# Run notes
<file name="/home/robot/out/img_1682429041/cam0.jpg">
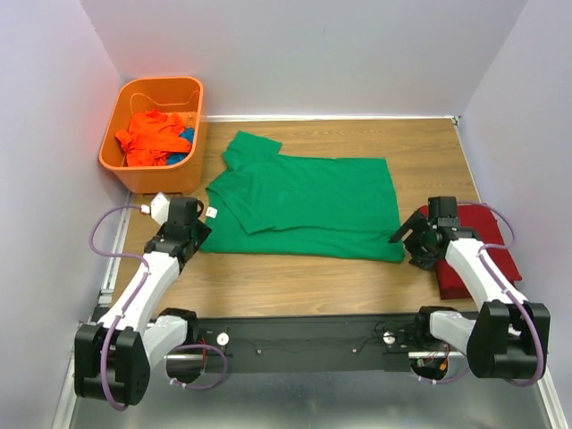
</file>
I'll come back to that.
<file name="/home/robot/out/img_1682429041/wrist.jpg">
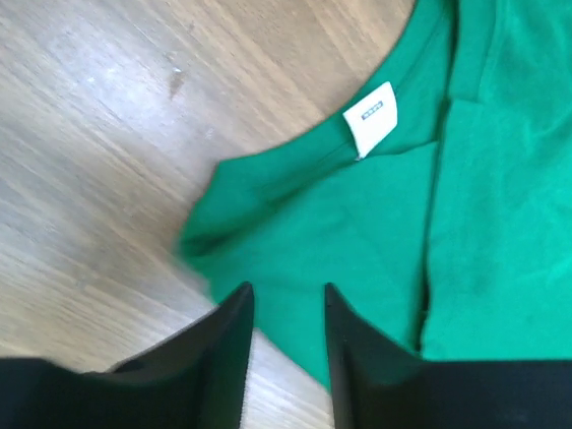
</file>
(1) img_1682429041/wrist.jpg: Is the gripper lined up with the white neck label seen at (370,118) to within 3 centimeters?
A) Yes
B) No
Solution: B) No
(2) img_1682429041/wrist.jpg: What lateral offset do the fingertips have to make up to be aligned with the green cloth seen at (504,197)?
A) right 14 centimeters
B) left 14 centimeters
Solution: A) right 14 centimeters
